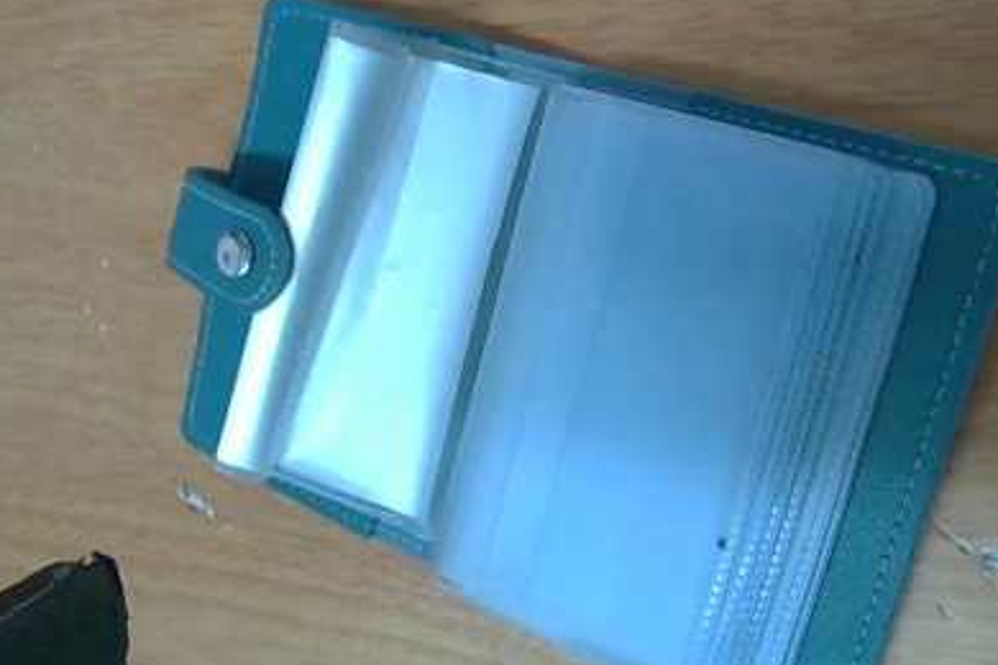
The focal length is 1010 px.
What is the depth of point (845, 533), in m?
0.161
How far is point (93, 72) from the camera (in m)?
0.255
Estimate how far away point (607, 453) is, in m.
0.172
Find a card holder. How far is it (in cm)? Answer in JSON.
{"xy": [605, 344], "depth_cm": 17.3}
